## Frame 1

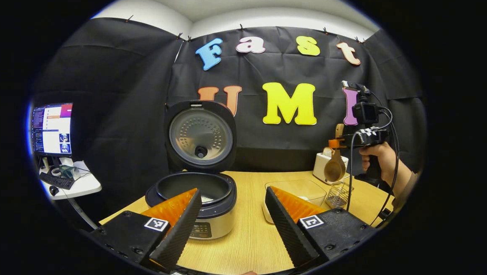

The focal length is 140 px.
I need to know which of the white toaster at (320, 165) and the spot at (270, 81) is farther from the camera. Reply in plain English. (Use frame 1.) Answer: Out of the white toaster at (320, 165) and the spot at (270, 81), the one further from the camera is the spot at (270, 81).
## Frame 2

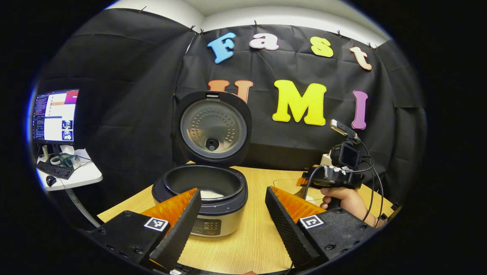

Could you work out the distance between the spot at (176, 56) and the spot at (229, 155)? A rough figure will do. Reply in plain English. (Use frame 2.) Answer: The vector from the spot at (176, 56) to the spot at (229, 155) has a length of 97 cm.
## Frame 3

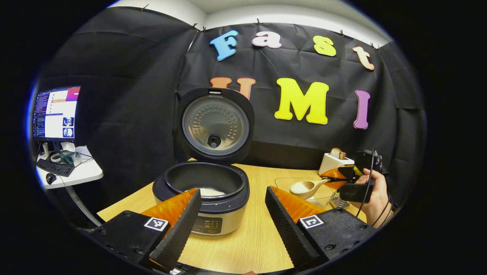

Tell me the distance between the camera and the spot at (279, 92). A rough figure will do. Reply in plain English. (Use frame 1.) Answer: The distance from the camera to the spot at (279, 92) comes out to 73 cm.
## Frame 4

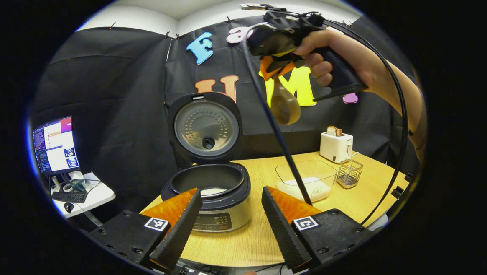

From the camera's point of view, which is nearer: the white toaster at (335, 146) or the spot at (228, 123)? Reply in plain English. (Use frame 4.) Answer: Between the white toaster at (335, 146) and the spot at (228, 123), the lens is nearest to the spot at (228, 123).
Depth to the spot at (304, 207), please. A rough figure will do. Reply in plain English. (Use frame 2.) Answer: The spot at (304, 207) sits 9 cm from the camera.
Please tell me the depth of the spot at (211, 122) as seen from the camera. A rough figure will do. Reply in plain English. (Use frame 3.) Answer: The spot at (211, 122) lies at roughly 34 cm from the camera.
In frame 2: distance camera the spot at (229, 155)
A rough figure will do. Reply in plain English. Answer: Seen from the camera, the spot at (229, 155) lies at a depth of 37 cm.
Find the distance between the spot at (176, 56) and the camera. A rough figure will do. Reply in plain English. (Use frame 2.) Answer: As far as I can tell, the spot at (176, 56) is 74 cm from the camera.
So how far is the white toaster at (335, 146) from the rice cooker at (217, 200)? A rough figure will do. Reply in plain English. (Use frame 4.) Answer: The estimated distance from the rice cooker at (217, 200) to the white toaster at (335, 146) is 62 cm.
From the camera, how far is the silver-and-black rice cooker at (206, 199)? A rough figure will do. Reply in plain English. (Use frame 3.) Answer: As far as I can tell, the silver-and-black rice cooker at (206, 199) is 20 cm from the camera.
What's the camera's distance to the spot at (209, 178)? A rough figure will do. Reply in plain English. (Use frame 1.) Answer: The spot at (209, 178) has a depth from the camera of 36 cm.
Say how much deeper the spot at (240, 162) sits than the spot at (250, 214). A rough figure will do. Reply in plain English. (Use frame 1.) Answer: The range offset of the spot at (240, 162) beyond the spot at (250, 214) is 45 cm.
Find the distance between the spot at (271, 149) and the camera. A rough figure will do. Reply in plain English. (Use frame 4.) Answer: Measured from the camera, the spot at (271, 149) is 81 cm away.
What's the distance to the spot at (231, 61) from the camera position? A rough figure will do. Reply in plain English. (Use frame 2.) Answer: The camera is separated from the spot at (231, 61) by 79 cm.
